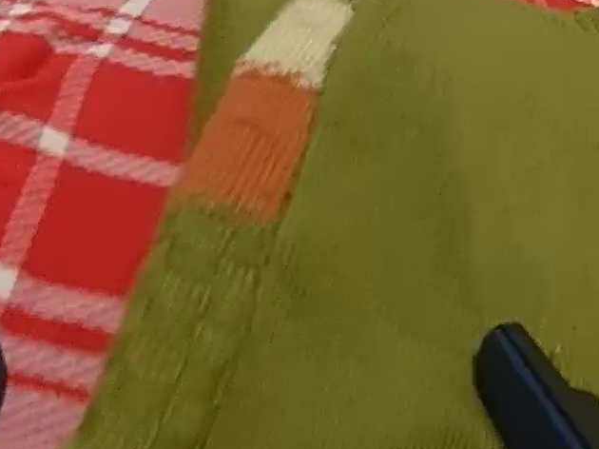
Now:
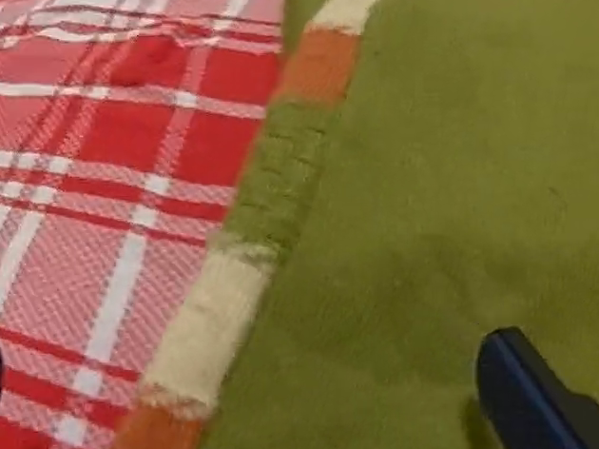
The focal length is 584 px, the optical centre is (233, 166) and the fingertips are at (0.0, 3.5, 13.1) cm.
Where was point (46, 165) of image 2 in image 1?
out of view
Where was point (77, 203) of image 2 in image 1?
out of view
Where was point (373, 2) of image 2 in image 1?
[337, 31]
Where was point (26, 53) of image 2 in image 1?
out of view
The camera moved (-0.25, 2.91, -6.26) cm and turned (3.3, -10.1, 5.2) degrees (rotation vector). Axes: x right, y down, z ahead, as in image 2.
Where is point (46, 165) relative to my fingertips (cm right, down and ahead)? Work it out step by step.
Same point in image 1: out of view, so can't triangulate
Depth ~ 19.7 cm
Right of the camera ~ -6.6 cm
Down from the camera ~ 0.0 cm
From the fingertips = (right, down, depth) - fingertips = (-6.6, 0.0, 19.7) - (0.0, 3.5, 13.1) = (-6.6, -3.5, 6.6) cm
Between the fingers? no
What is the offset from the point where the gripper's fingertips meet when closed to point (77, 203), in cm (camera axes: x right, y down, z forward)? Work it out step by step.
Same point in image 1: out of view, so can't triangulate
Depth ~ 18.4 cm
Right of the camera ~ -5.1 cm
Down from the camera ~ 1.2 cm
From the fingertips = (right, down, depth) - fingertips = (-5.1, 1.2, 18.4) - (0.0, 3.5, 13.1) = (-5.1, -2.3, 5.3) cm
Between the fingers? no
